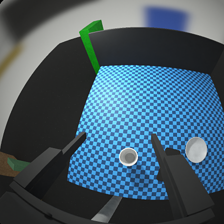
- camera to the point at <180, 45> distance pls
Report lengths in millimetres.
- 455 mm
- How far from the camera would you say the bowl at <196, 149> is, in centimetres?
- 35.8 cm
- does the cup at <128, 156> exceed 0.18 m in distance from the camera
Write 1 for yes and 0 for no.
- 1
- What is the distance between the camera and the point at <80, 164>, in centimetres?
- 47.2 cm
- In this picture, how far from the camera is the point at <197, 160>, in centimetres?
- 32.7 cm
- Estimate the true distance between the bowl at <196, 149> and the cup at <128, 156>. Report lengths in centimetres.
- 33.2 cm
